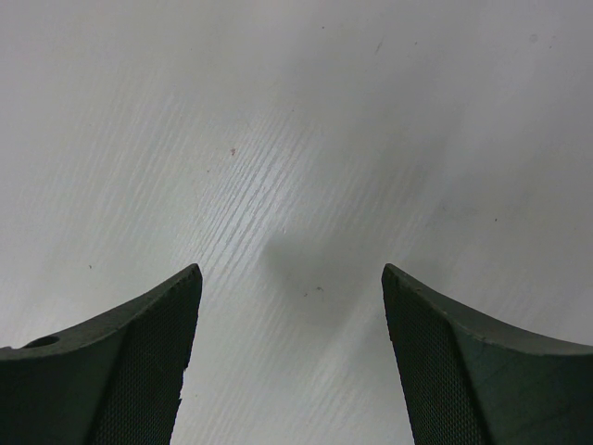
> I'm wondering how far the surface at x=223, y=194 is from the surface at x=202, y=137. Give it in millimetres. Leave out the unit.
32
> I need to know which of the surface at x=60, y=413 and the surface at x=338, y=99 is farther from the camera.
surface at x=338, y=99
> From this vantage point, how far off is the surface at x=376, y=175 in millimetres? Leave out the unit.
174
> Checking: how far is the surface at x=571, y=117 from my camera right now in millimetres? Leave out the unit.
156
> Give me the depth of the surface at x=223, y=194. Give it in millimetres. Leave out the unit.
190
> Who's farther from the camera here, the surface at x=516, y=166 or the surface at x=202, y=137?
surface at x=202, y=137
